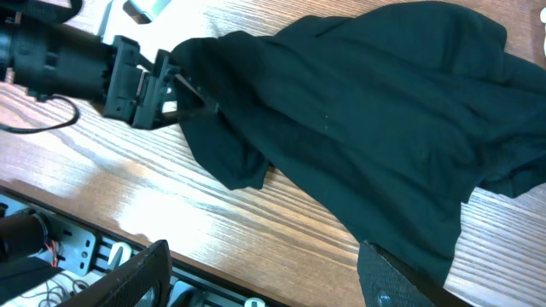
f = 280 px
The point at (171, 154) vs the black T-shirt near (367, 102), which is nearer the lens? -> Of the black T-shirt near (367, 102) and the point at (171, 154), the one nearer the lens is the black T-shirt near (367, 102).
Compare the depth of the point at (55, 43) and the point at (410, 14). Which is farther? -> Depth comparison of the point at (55, 43) and the point at (410, 14): the farther is the point at (410, 14).
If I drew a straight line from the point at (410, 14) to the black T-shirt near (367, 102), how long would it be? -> The direct distance between the point at (410, 14) and the black T-shirt near (367, 102) works out to 111 millimeters.
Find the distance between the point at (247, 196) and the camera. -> The point at (247, 196) lies at roughly 376 millimeters from the camera.
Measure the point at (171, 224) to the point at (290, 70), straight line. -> The segment joining the point at (171, 224) and the point at (290, 70) has a length of 268 millimeters.
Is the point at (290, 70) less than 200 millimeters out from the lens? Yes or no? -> no
